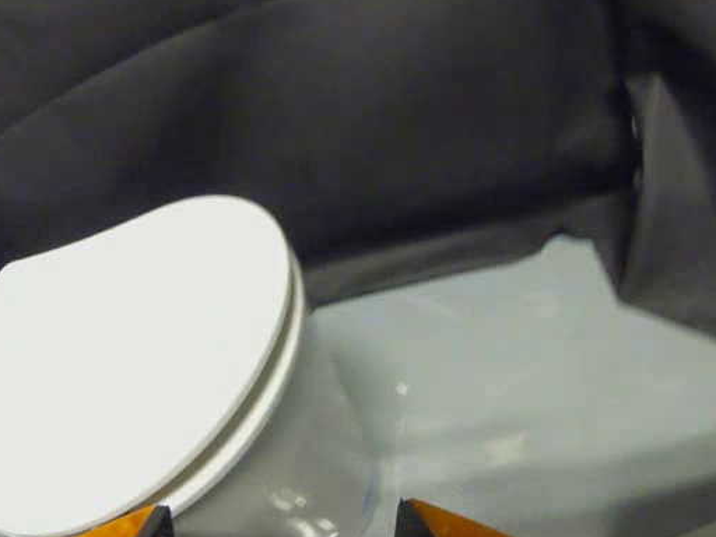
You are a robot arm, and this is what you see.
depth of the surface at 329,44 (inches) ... 20.9
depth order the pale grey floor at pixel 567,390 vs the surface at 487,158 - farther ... surface at 487,158
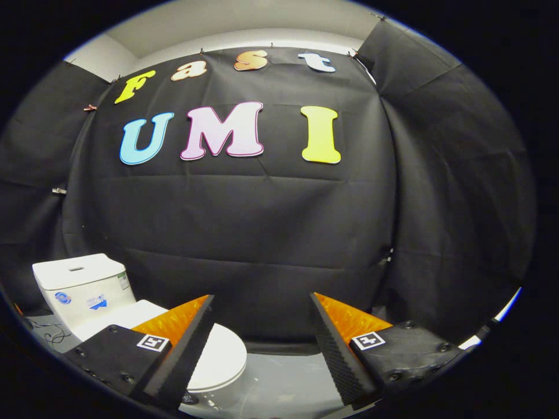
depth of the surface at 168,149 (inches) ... 29.2
